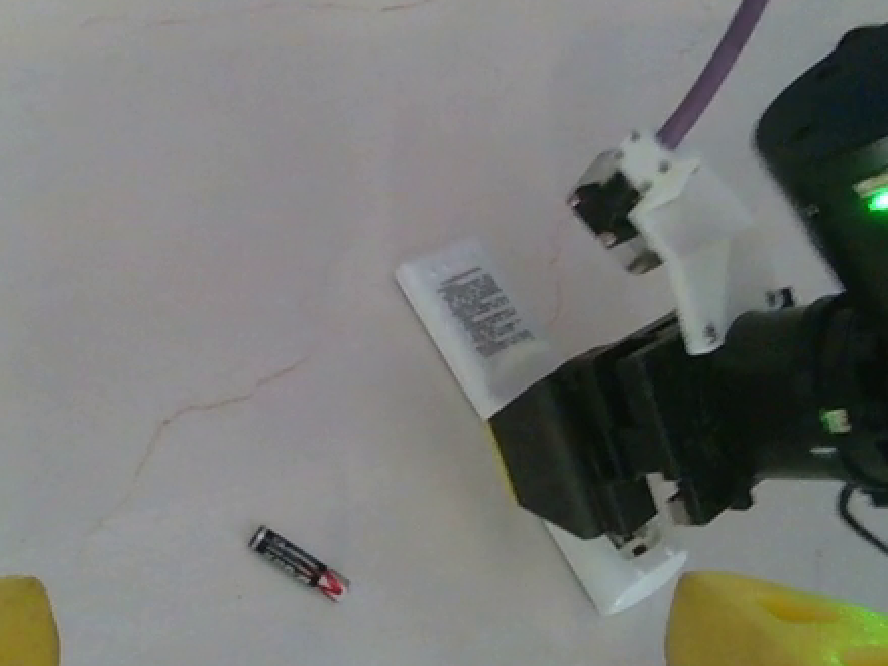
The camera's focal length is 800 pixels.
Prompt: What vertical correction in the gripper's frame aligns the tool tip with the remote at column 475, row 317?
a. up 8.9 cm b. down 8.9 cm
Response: b

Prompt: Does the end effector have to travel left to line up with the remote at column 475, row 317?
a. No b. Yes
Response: a

